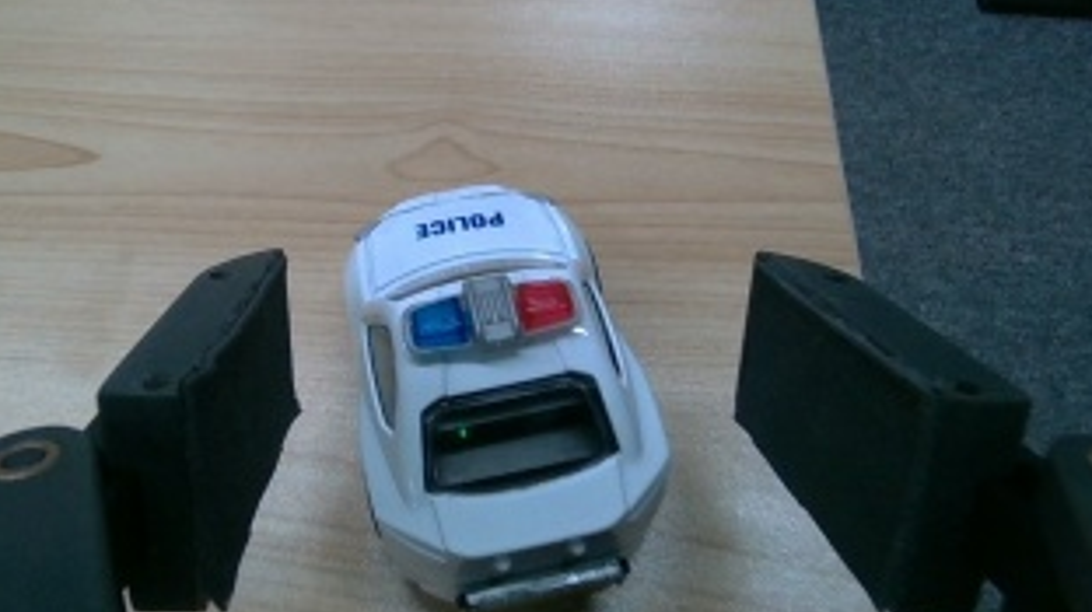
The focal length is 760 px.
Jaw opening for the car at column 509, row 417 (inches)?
Probably around 1.5 inches.
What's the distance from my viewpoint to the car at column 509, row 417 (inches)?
Close to 3.7 inches.
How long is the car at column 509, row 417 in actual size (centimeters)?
Roughly 6.5 centimeters.
